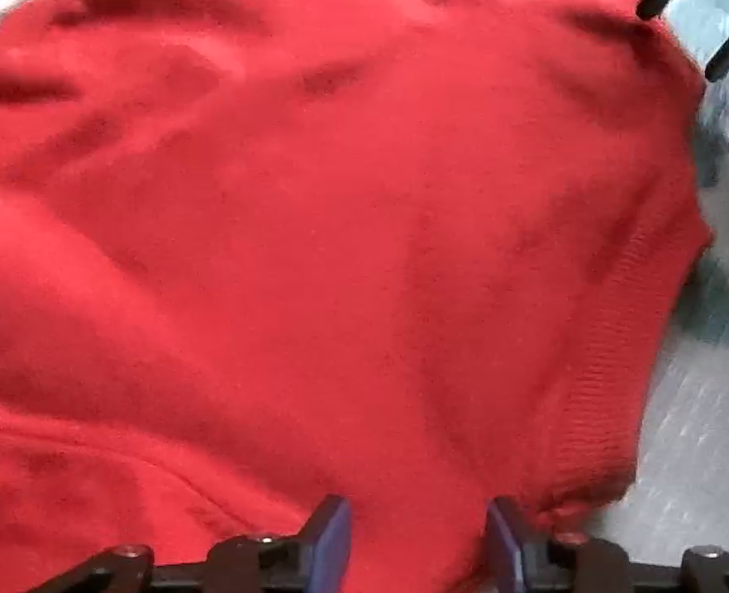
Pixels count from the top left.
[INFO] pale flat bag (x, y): not in the image
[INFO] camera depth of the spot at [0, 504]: 16 centimetres
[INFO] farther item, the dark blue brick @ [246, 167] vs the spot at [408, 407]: no dark blue brick in view
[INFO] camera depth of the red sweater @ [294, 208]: 22 centimetres
